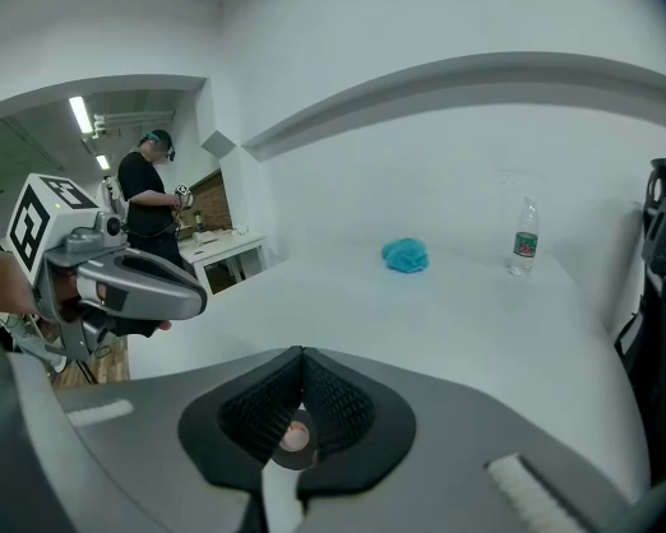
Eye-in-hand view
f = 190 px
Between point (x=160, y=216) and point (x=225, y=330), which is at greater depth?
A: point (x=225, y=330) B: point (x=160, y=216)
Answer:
B
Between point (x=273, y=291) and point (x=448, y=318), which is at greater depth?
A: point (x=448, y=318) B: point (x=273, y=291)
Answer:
B
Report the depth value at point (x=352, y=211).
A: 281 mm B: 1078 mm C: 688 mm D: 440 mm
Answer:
B
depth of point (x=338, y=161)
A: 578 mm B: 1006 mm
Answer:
B
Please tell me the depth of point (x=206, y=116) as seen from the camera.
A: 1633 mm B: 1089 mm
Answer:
B
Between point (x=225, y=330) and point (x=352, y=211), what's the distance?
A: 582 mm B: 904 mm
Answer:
B
